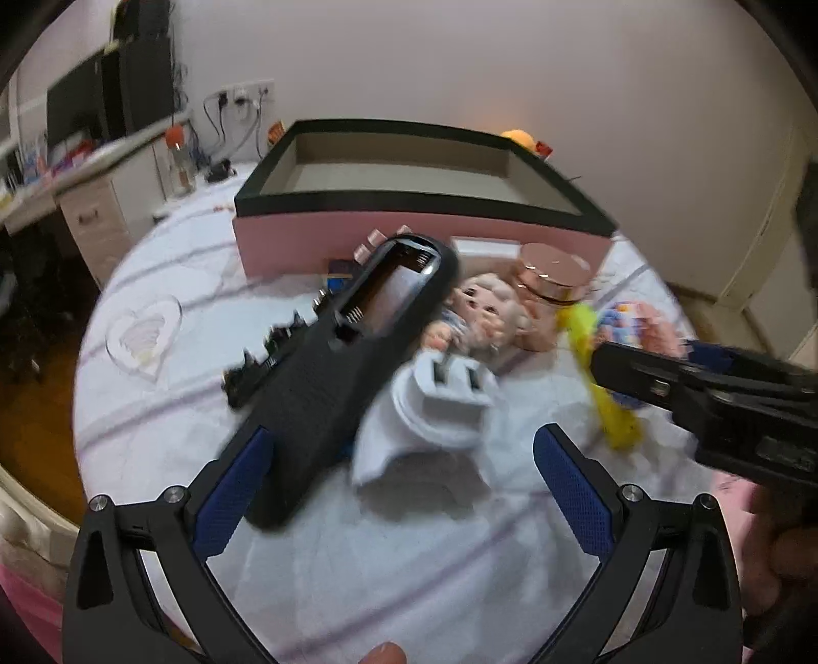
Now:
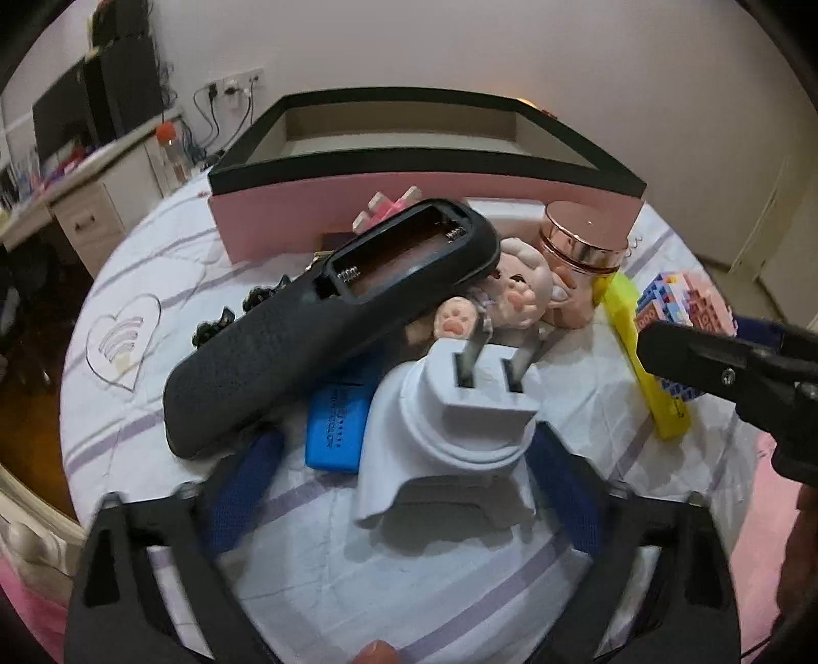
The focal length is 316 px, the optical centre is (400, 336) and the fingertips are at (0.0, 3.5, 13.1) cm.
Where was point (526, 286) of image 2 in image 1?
[496, 315]
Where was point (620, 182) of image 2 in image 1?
[591, 224]
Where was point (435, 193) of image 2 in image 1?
[424, 231]
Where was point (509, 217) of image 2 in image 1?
[487, 255]
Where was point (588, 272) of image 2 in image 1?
[552, 304]
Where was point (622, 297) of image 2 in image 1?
[584, 325]
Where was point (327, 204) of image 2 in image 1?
[333, 234]
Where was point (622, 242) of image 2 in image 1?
[582, 278]
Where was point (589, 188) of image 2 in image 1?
[562, 230]
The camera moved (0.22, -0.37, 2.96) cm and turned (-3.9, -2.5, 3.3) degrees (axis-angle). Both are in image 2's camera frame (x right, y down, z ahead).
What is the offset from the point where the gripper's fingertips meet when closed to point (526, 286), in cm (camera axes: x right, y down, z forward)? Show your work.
Match in image 1: (496, 315)
Lens distortion: too large to triangulate
Estimated depth ≈ 11.4 cm
Right of the camera ≈ 4.8 cm
Down from the camera ≈ -1.9 cm
Offset = (right, down, depth) - fingertips = (4.8, -1.9, 11.4) - (0.0, 3.5, 13.1) = (4.8, -5.4, -1.7) cm
Between the fingers? no
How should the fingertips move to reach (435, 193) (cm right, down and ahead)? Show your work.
Match in image 1: (424, 231)
Lens distortion: too large to triangulate
Estimated depth ≈ 15.3 cm
Right of the camera ≈ 1.8 cm
Down from the camera ≈ -7.5 cm
Offset = (right, down, depth) - fingertips = (1.8, -7.5, 15.3) - (0.0, 3.5, 13.1) = (1.8, -11.0, 2.2) cm
Between the fingers? no
